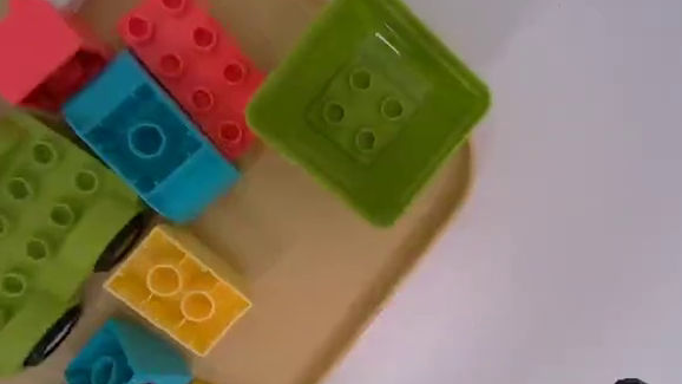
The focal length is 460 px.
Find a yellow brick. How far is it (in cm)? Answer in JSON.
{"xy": [174, 281], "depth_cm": 18.5}
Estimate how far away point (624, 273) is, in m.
0.244
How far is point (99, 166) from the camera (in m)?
0.171
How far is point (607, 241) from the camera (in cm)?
23.8
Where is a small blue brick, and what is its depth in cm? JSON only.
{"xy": [132, 123], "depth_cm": 17.1}
